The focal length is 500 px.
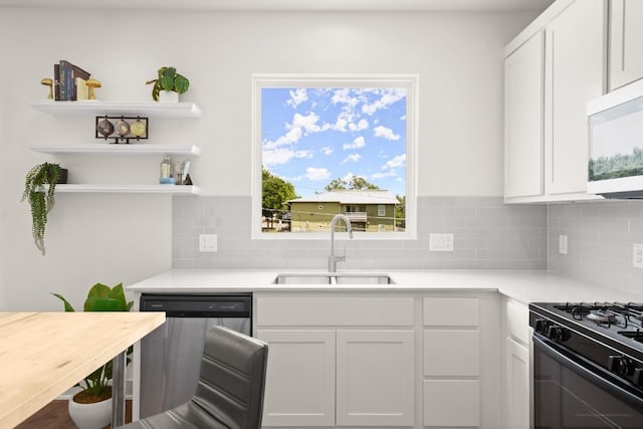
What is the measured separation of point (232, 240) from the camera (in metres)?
3.29

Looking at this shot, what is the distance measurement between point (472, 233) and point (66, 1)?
296cm

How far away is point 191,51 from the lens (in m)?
3.28

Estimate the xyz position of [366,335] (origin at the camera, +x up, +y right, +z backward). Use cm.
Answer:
(-62, 23, -261)

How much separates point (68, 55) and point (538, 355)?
3221mm

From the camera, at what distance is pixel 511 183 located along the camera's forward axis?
310cm

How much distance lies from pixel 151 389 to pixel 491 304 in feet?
5.95

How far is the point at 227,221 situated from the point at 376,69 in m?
1.38

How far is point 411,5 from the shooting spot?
10.5ft

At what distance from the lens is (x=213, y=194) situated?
3281 millimetres

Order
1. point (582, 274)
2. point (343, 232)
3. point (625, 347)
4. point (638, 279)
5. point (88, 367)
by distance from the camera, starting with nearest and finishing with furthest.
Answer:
point (88, 367) < point (625, 347) < point (638, 279) < point (582, 274) < point (343, 232)

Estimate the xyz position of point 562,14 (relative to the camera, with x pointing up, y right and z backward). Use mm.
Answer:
(967, 1163, -2441)

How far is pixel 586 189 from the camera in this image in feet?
7.36

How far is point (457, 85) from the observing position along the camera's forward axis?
3.28 meters

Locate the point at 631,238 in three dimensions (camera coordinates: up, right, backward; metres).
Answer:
(-0.12, 1.49, -2.42)

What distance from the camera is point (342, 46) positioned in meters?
3.28

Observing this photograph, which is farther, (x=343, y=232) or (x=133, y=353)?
(x=343, y=232)

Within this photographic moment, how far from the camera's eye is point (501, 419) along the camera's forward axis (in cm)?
262

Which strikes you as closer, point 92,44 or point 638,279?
point 638,279

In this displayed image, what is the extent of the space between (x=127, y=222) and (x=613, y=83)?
2.79 meters

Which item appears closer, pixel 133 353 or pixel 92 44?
pixel 133 353

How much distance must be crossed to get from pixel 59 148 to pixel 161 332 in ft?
4.28

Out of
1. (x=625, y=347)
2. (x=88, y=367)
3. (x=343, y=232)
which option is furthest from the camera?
(x=343, y=232)
